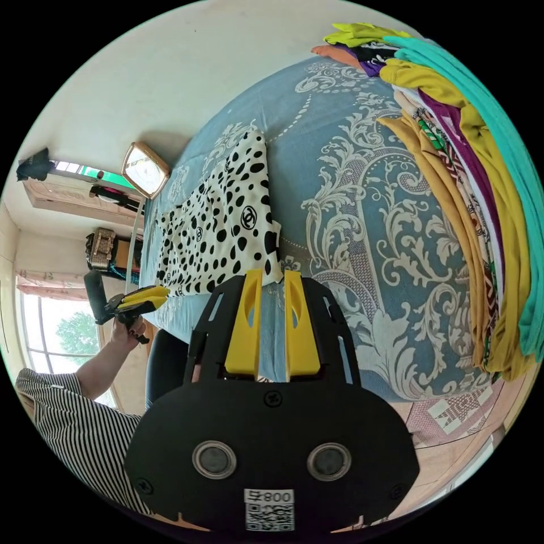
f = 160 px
1. For this photo, is the spot at pixel (402, 217) or the spot at pixel (213, 170) closer to the camera?
spot at pixel (402, 217)
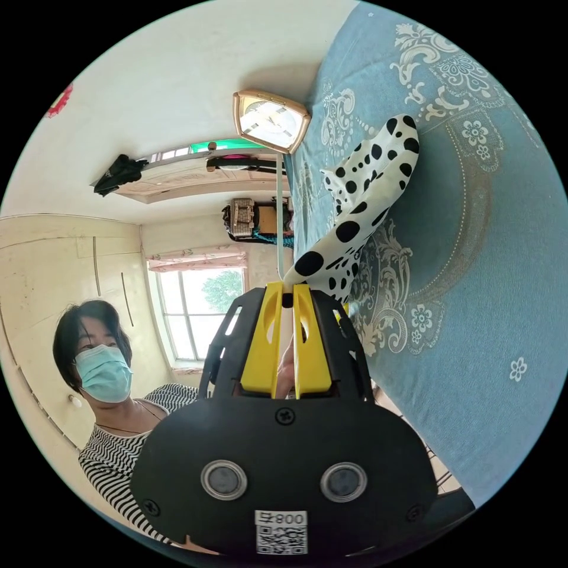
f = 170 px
2. For this photo, is the spot at pixel (182, 264) or the spot at pixel (384, 316) closer to the camera?
spot at pixel (384, 316)
